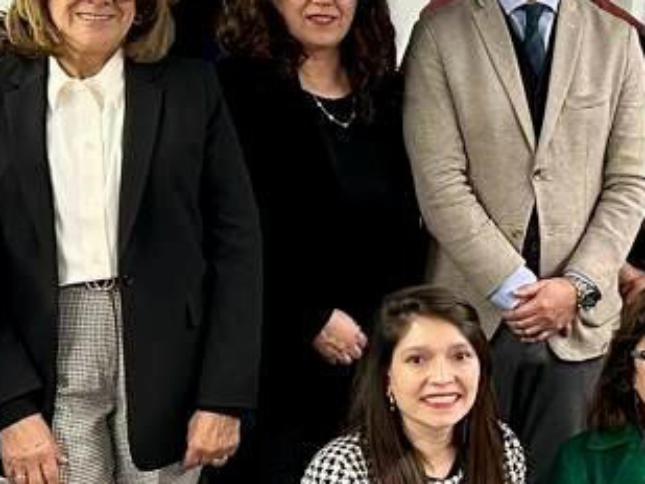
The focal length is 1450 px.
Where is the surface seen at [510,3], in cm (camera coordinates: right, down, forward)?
(36, -45, 274)

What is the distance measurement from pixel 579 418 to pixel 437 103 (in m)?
0.66

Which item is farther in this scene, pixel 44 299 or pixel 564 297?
pixel 564 297

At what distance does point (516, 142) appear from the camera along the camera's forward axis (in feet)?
8.76

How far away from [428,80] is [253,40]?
1.09 ft

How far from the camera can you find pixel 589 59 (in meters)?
2.70

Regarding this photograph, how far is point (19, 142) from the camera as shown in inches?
87.1

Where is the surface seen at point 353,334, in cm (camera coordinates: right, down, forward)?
(6, 17, 257)

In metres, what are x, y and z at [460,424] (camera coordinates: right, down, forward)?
(0.22, 0.29, 2.32)

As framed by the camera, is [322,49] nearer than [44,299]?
No

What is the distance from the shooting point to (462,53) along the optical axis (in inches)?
105

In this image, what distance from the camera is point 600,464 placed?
236 centimetres

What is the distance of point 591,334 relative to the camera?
2681mm

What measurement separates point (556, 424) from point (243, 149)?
2.58 feet

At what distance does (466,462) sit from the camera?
230cm

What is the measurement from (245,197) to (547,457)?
825 millimetres

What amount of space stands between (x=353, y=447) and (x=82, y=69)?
72 centimetres

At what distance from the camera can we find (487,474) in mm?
2297

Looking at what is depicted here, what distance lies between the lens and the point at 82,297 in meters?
2.24

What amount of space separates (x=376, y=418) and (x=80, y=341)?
1.55ft
